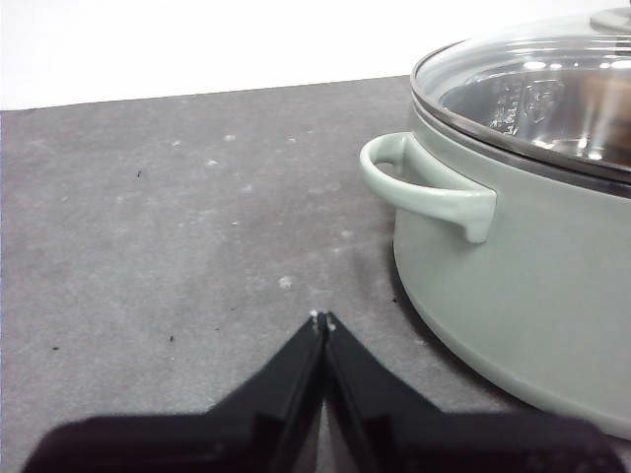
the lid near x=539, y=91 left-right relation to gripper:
Right.
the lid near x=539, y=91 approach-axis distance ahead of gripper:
212 millimetres.
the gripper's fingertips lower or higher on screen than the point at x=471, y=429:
Higher.
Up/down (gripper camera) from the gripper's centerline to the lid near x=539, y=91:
Up.
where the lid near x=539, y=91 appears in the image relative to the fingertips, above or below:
Above.
